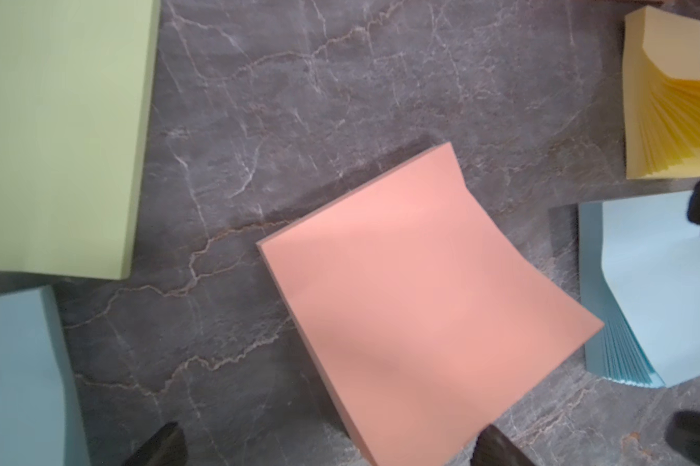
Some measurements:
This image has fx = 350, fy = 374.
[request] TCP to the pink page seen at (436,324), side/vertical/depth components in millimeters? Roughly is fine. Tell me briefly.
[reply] Looks like 35 mm right, 19 mm up and 24 mm forward.
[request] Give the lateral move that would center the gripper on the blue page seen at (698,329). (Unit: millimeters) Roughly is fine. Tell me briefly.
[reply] Just about 163 mm right.
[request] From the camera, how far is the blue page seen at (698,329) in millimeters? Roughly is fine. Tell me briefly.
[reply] It's 151 mm away.
